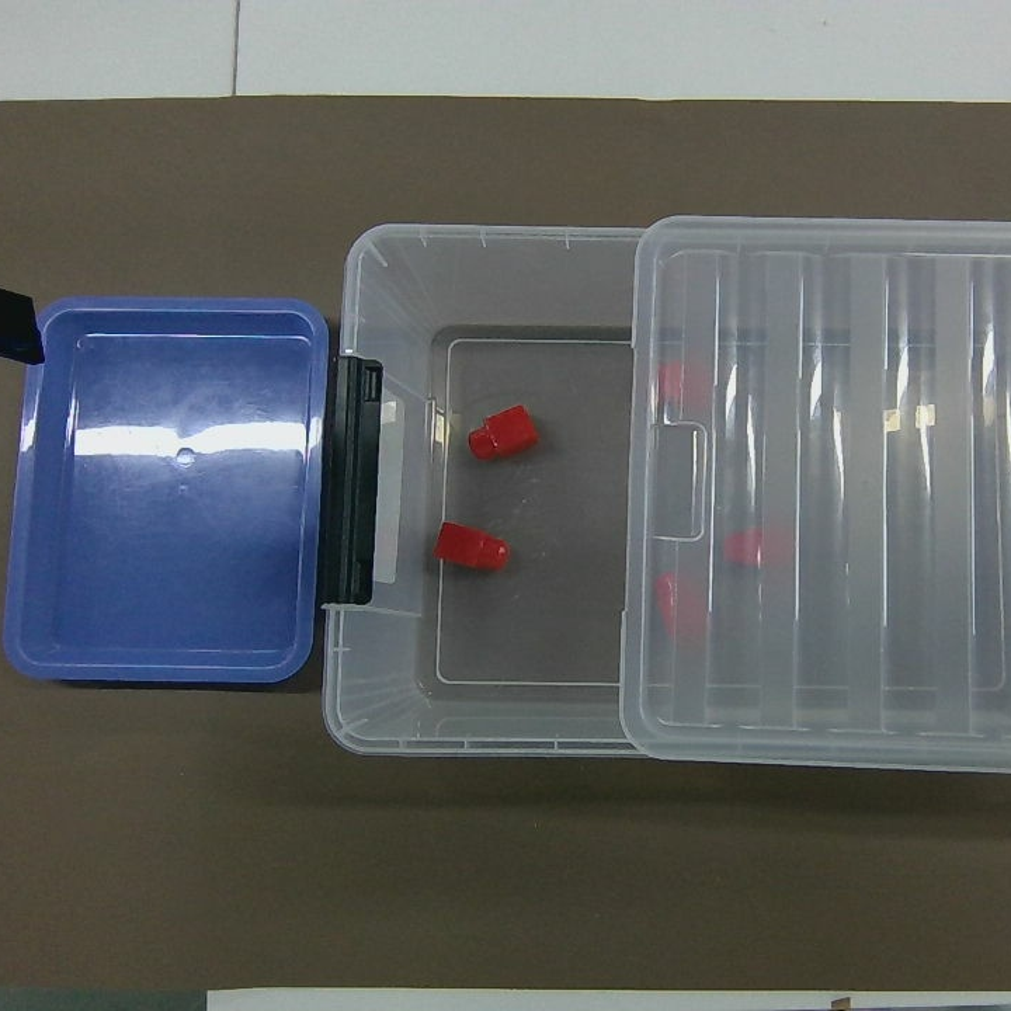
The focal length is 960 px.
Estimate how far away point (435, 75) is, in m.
0.906
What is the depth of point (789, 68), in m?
0.908
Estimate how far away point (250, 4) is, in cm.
91.7
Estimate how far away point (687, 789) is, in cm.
83.2
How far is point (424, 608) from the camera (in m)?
0.842
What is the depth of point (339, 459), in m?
0.695
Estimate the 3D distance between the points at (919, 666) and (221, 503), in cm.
60.2
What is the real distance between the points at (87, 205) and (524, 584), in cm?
53.7
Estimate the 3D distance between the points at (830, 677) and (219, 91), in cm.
76.4
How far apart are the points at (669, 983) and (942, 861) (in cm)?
25.4
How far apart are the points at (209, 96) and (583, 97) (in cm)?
34.8
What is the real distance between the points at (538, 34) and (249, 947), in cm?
85.9
